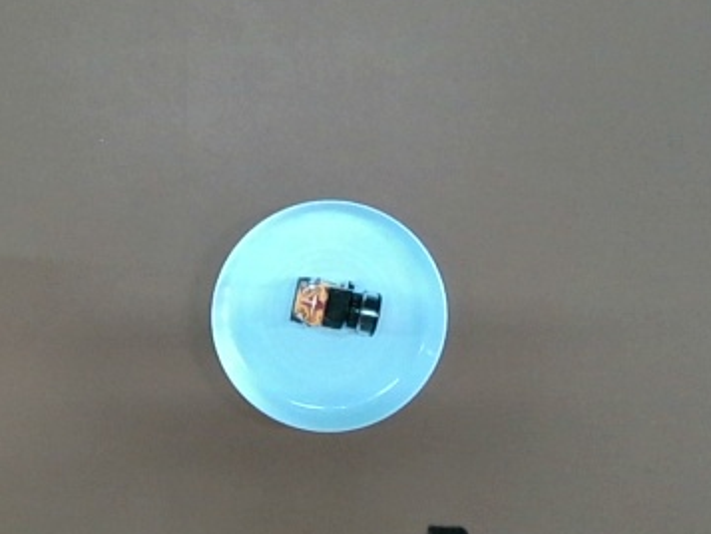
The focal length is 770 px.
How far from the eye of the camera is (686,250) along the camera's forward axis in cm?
64.9

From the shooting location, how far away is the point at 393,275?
0.620m

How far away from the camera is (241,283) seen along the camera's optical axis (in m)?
0.608

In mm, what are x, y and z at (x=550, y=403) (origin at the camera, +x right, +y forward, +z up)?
(157, 654, -111)

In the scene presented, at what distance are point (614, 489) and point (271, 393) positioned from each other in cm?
29.6

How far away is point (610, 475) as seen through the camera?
66.5 cm

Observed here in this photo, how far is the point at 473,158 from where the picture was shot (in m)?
0.624

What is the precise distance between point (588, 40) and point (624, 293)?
0.202 m

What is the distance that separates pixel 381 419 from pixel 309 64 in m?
0.291

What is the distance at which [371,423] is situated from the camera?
619 mm

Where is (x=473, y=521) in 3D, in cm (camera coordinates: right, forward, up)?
(9.6, 65.8, -21.2)

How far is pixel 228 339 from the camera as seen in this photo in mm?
606

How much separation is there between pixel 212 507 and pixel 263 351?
0.466 feet

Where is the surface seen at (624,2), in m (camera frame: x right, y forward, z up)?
(0.205, 0.622, 0.204)

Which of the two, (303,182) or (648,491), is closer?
(303,182)

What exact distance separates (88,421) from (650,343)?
0.463 meters

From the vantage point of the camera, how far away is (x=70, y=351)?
609 mm

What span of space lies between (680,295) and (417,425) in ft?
0.770

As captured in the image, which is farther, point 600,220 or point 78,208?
point 600,220

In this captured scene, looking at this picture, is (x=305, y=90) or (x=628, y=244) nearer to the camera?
(x=305, y=90)

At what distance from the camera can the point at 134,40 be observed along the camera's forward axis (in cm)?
58.6
